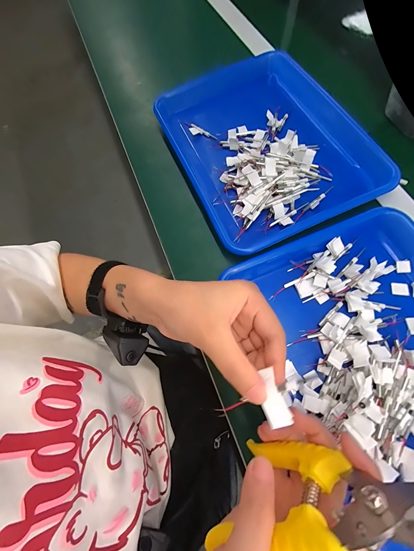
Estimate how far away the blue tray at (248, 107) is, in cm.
37.2
